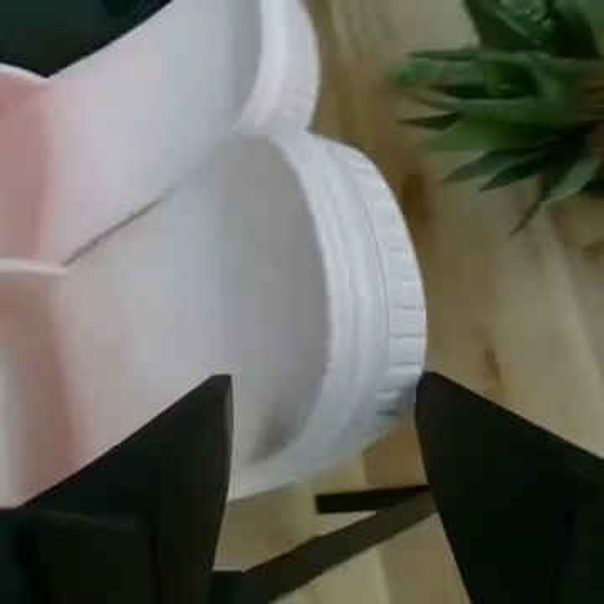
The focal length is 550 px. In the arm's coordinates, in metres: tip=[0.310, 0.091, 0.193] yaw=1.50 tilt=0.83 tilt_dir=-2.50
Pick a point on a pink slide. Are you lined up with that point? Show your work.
Pink slide: pixel (76, 143)
Where the gripper would land if lowered straight down: (330, 394)
Error right in the picture ≈ -0.132 m
Error up in the picture ≈ 0.109 m
Picture right, in the arm's axes = (cos(yaw), sin(yaw)) = (cos(1.50), sin(1.50)) = (0.071, 0.997)
Picture up, in the arm's axes = (-sin(yaw), cos(yaw)) = (-0.997, 0.071)
Move = error right × picture right + error up × picture up = -0.132 × (0.071, 0.997) + 0.109 × (-0.997, 0.071) = (-0.118, -0.124) m
Target = tip + move = (0.310, 0.091) + (-0.118, -0.124) = (0.192, -0.033) m
Distance to move = √((-0.118)² + (-0.124)²) = 0.171 m
Lined up (within 0.02 m)? 0.171 ≥ 0.02, so no
